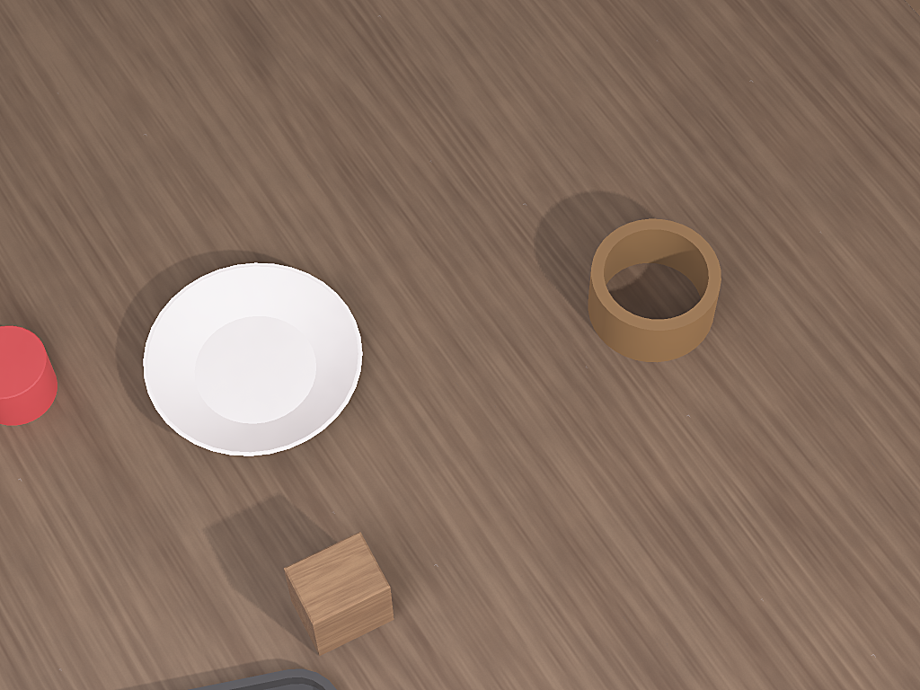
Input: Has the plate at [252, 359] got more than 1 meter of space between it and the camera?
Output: yes
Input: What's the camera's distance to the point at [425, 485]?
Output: It's about 1.39 meters away.
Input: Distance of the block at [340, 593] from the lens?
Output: Around 1.28 meters.
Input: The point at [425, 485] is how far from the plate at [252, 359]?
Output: Around 0.16 meters.
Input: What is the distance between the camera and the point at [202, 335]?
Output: It's about 1.44 meters away.
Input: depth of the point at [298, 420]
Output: 1.40 meters from the camera.
